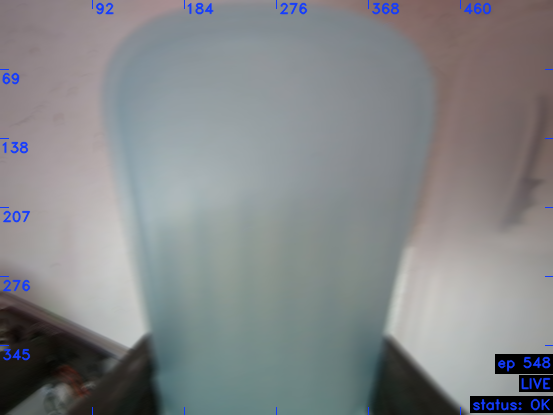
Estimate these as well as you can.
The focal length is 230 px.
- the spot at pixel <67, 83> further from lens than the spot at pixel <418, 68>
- Yes.
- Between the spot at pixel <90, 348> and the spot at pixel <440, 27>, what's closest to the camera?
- The spot at pixel <440, 27>.
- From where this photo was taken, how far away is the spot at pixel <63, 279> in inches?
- Approximately 10.9 inches.
